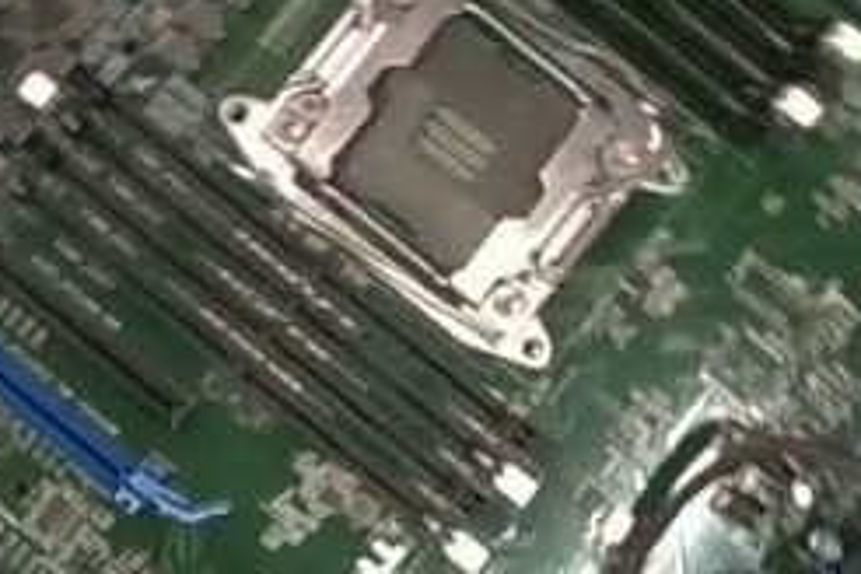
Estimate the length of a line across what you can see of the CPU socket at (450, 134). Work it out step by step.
True size ≈ 8.3 cm
Edge pixels: (327, 39), (590, 242)
Apparent size = √((590 − 327)² + (242 − 39)²) = 332 px
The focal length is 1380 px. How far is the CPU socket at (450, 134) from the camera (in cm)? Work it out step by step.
Distance = focal length × true size ÷ apparent size = 1380 × 8.3 ÷ 332 = 34.5 cm
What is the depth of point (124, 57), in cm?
35.1
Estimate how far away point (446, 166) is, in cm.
34.8
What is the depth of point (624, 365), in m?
0.346
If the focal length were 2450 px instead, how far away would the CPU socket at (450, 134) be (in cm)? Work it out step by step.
Distance = focal length × true size ÷ apparent size = 2450 × 8.3 ÷ 332 = 61.2 cm
